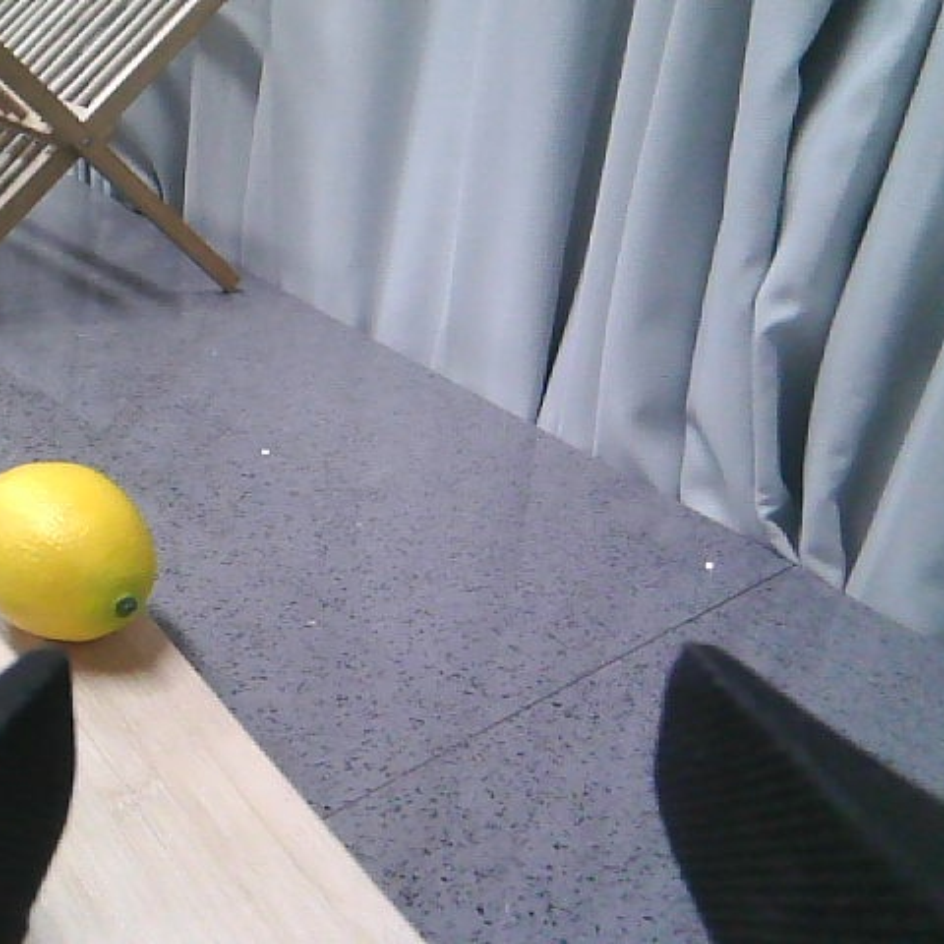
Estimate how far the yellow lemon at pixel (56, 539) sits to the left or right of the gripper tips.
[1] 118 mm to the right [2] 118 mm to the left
[2]
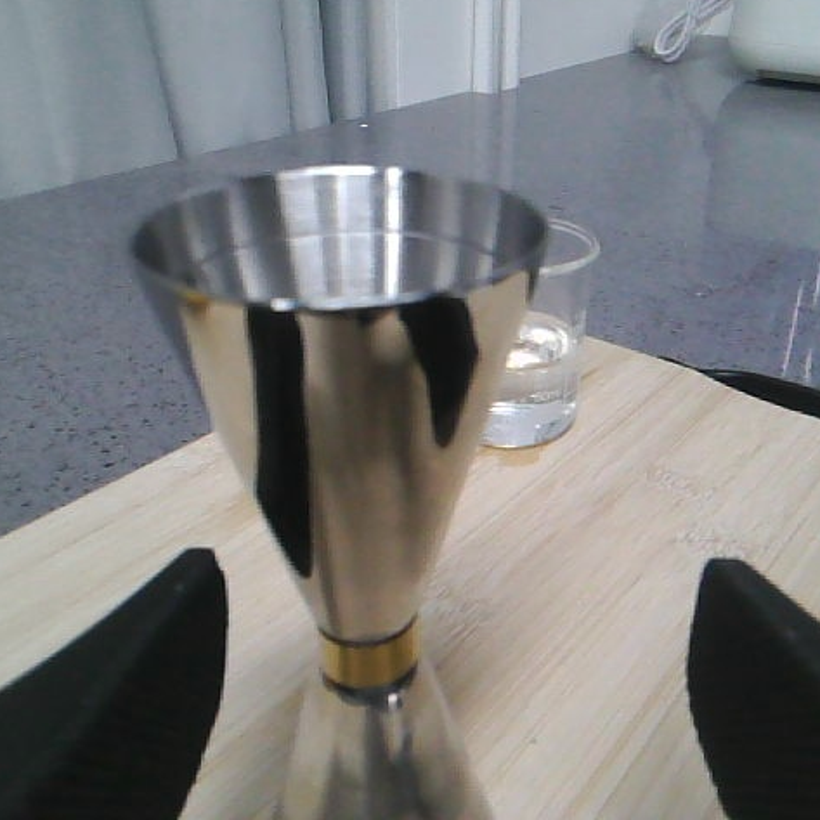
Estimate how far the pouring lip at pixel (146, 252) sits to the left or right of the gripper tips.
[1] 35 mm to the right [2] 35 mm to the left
[2]
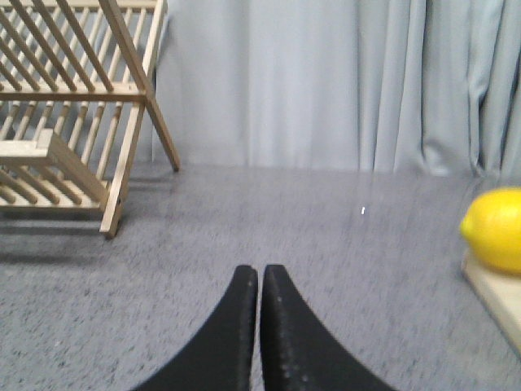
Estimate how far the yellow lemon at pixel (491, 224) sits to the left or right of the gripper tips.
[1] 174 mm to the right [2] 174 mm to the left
[1]
